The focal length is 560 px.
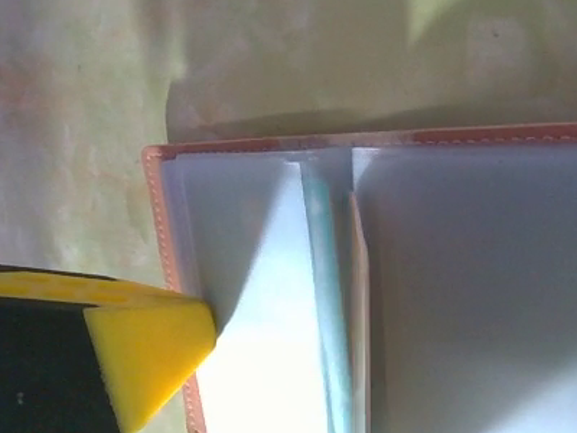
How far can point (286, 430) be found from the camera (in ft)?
0.528

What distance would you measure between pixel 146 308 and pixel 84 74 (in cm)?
10.5

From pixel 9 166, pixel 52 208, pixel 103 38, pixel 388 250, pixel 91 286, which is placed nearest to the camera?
pixel 388 250

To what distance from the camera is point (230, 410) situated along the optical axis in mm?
179

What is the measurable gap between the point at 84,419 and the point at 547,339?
10.9cm

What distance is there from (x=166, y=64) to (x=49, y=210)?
0.113 m

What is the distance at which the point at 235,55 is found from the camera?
158 mm

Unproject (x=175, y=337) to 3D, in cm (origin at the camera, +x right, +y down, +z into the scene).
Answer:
(-3.1, 3.3, 15.7)

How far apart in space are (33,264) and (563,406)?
0.831 ft

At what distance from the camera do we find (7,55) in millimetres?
255

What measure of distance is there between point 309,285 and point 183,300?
0.044m

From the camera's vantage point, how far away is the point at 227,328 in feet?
0.555

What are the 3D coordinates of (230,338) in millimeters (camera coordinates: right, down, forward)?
(-17, 37, 169)

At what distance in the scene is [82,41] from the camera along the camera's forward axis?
0.211m

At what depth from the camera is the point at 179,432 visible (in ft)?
0.732

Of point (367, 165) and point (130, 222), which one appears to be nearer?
point (367, 165)

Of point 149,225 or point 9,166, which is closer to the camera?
point 149,225

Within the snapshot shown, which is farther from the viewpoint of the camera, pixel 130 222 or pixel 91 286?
pixel 130 222

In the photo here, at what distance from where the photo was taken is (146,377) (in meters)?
0.148

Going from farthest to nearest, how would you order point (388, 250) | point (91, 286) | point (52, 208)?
point (52, 208), point (91, 286), point (388, 250)

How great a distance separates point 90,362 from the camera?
14.0 cm

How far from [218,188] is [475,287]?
0.077 m

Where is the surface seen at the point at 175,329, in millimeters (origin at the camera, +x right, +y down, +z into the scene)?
(-31, 31, 157)
